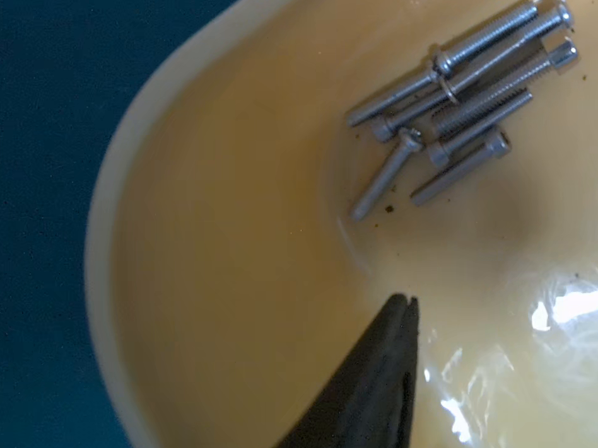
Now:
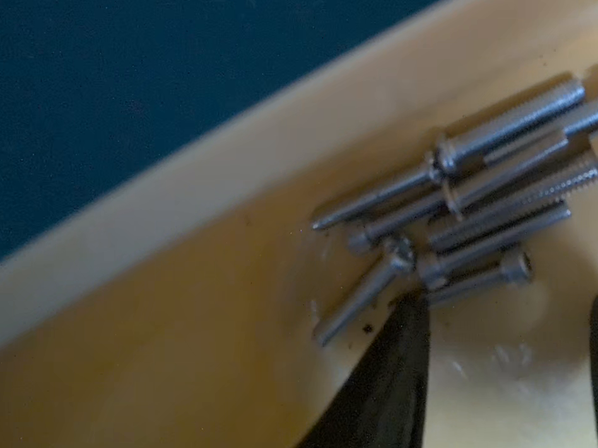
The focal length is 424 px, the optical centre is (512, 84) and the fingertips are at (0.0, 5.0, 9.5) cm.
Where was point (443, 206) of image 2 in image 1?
[443, 100]
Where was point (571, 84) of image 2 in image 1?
[527, 5]
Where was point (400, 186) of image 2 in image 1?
[410, 88]
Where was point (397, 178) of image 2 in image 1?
[407, 82]
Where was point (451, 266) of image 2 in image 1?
[452, 148]
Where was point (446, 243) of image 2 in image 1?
[446, 131]
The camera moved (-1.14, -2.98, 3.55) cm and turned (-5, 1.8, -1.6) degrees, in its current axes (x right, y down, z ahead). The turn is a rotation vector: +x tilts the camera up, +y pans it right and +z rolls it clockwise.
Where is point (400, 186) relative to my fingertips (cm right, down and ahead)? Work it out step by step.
In image 1: (410, 88)
Lens distortion: small
Without the rotation = (410, 88) rotated by (5, -1.8, 1.6) degrees = (396, 48)
Shift in y = 48 - 186 = -138 px
Pixels from centre = 48 - 84 = -36 px
Depth = (focal length × move down - pixels from centre × move ahead) / shift = (424 × (-2.98) - (-36) × 3.55) / (-138) = (-1263.52 - (-127.8)) / (-138) = -1135.72 / (-138) = 8.2 cm
Right of the camera ≈ -2.2 cm
Down from the camera ≈ 1.8 cm
From the fingertips = (right, down, depth) - fingertips = (-2.2, 1.8, 8.2) - (0.0, 5.0, 9.5) = (-2.2, -3.2, -1.3) cm
Would closing now pinch that exact spot? no
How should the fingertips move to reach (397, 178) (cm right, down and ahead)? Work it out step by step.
In image 1: (407, 82)
Lens distortion: small
Without the rotation = (407, 82) rotated by (5, -1.8, 1.6) degrees = (393, 42)
Shift in y = 42 - 178 = -136 px
Pixels from centre = 42 - 84 = -42 px
Depth = (focal length × move down - pixels from centre × move ahead) / shift = (424 × (-2.98) - (-42) × 3.55) / (-136) = (-1263.52 - (-149.1)) / (-136) = -1114.42 / (-136) = 8.2 cm
Right of the camera = (x - centre x) × depth / focal length = (397 - 512) × 8.2 / 424 = -2.2 cm
Down from the camera = (y - centre y) × depth / focal length = (178 - 84) × 8.2 / 424 = 1.8 cm
From the fingertips = (right, down, depth) - fingertips = (-2.2, 1.8, 8.2) - (0.0, 5.0, 9.5) = (-2.2, -3.2, -1.3) cm
Would closing now pinch that exact spot? no
